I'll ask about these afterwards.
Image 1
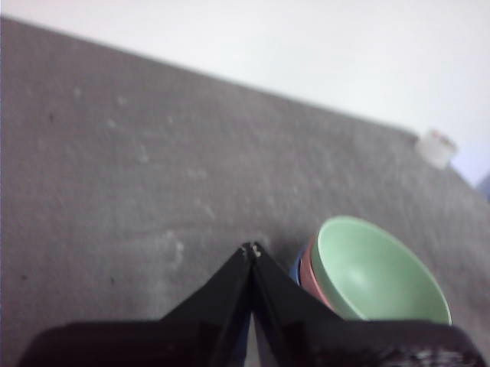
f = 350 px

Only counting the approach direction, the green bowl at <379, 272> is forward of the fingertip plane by 237 mm.
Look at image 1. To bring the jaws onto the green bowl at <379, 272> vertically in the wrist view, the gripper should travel 172 mm down.
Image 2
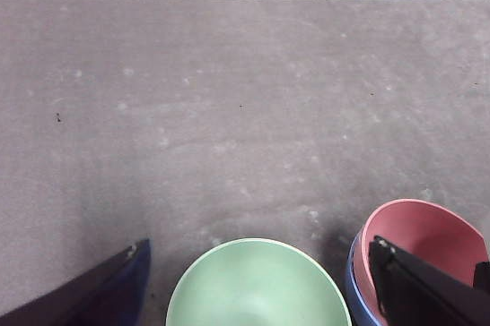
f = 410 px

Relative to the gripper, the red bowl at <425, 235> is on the right.
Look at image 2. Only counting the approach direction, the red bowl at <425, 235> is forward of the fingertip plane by 254 mm.
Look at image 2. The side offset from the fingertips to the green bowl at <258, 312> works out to 2 mm left.
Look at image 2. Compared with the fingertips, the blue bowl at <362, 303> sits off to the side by 89 mm right.
